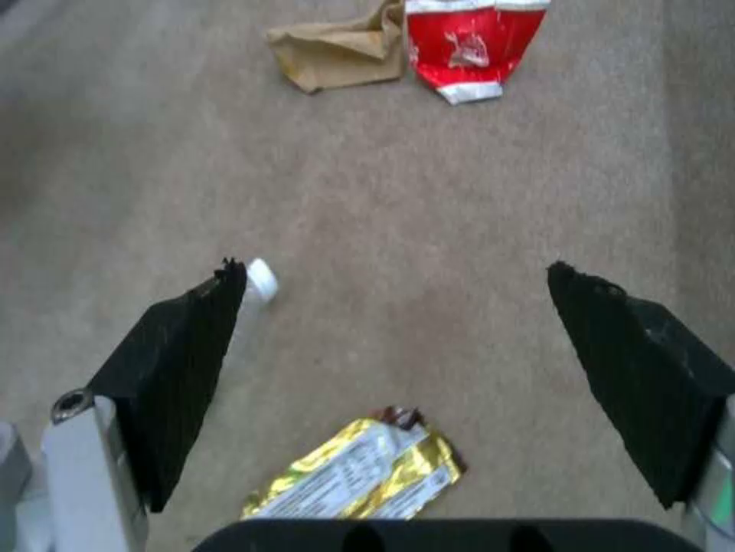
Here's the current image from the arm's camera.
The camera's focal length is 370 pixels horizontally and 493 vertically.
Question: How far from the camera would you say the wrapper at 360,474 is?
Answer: 300 mm

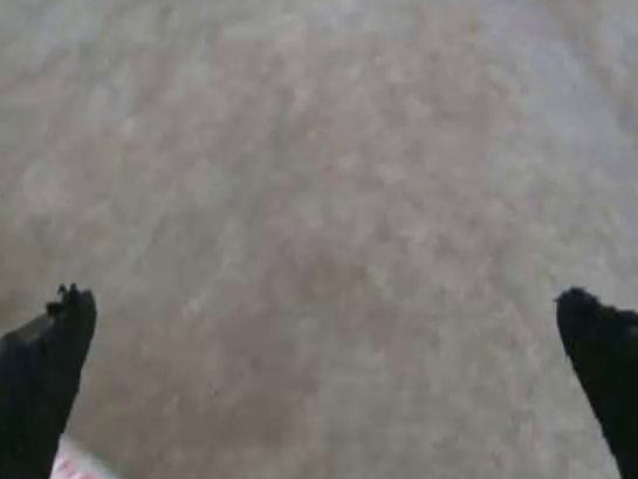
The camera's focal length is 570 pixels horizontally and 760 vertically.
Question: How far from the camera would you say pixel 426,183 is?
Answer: 318 mm

